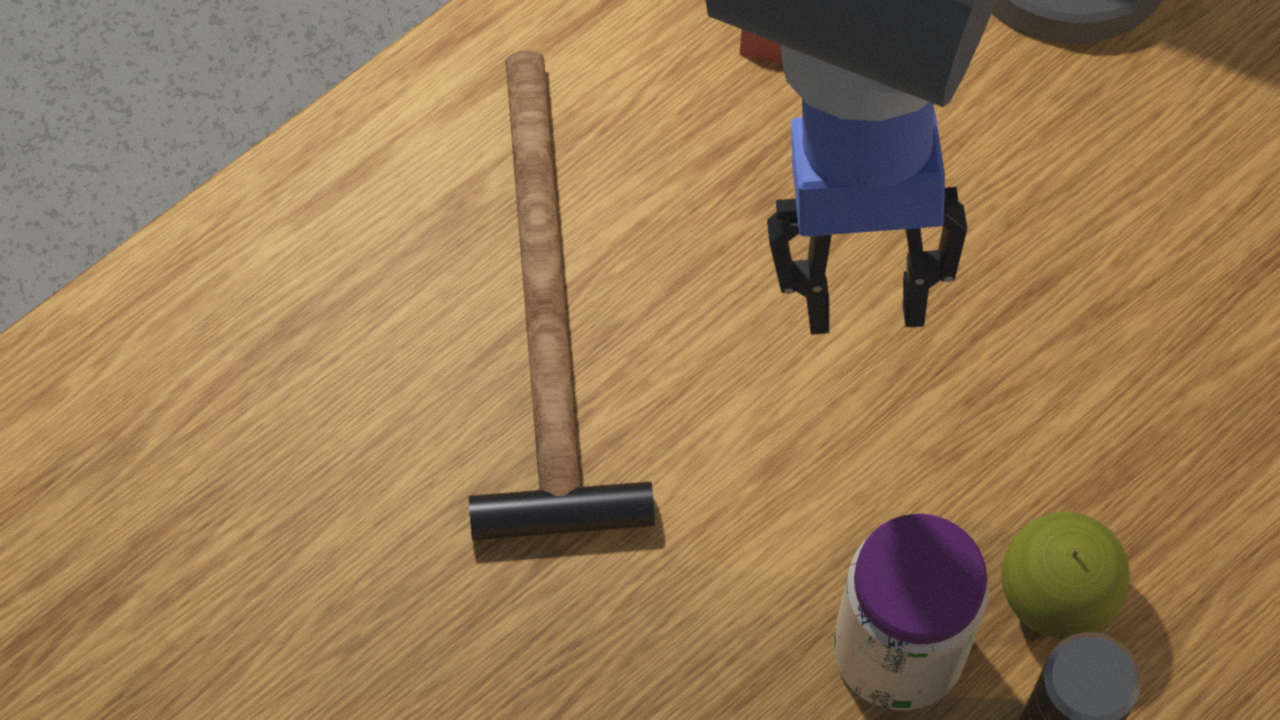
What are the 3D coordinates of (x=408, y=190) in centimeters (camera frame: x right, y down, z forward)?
(-14.7, -10.8, 183.4)

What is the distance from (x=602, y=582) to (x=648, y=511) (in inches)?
2.02

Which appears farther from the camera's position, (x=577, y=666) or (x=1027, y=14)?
(x=1027, y=14)

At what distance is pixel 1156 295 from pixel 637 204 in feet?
1.086

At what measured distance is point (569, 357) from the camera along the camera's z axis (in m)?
1.774

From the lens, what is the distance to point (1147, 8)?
6.126 ft

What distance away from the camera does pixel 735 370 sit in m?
1.787

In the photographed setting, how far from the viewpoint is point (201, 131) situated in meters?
2.582

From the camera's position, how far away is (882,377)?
1.786m

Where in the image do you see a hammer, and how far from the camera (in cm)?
(548, 348), 176.3 cm

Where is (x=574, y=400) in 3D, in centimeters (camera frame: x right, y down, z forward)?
(-4.0, 2.5, 177.8)

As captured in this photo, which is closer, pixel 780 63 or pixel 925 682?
pixel 925 682

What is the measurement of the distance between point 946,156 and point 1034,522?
0.901 feet

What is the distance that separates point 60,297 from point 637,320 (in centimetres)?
36.0

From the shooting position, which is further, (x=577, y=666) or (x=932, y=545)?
(x=577, y=666)

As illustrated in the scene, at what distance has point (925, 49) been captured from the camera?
1.290m

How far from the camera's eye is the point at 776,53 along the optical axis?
186.1cm

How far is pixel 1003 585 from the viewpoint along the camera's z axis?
1697mm
